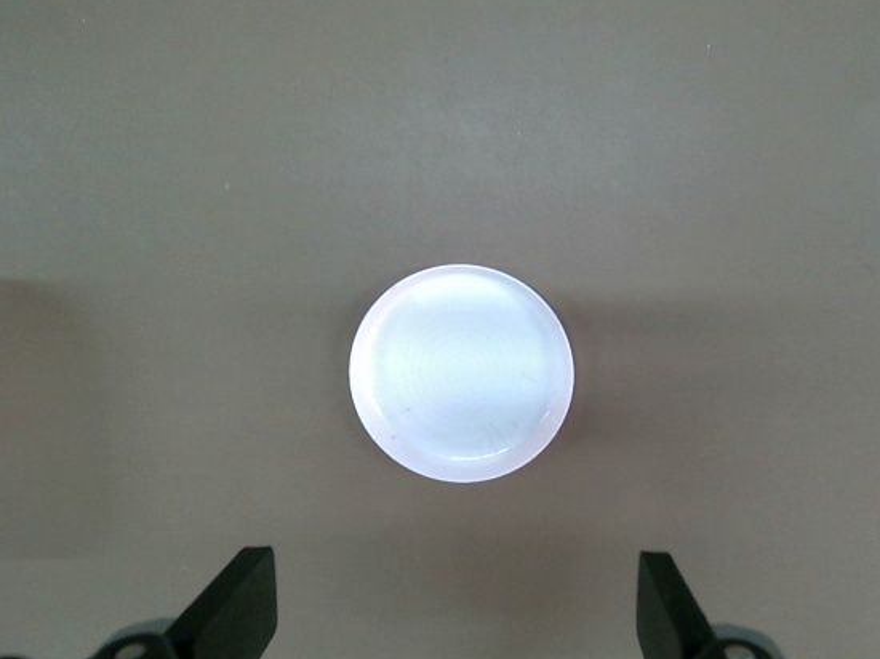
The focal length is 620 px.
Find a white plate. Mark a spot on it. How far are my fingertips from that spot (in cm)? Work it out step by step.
Where the fingertips would meet: at (462, 567), depth ≈ 16.4 cm
White plate: at (461, 362), depth ≈ 52.7 cm
Forward = object depth − fingertip depth = 52.7 − 16.4 = 36.3 cm
Right of the fingertips ≈ -2.5 cm
Down from the fingertips ≈ -4.2 cm
Straight-line distance = √(forward² + right² + down²) = √(36.3² + (-2.5)² + (-4.2)²) = 36.6 cm
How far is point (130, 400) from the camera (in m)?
0.543
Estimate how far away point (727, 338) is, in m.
0.524
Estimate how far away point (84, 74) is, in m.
0.492
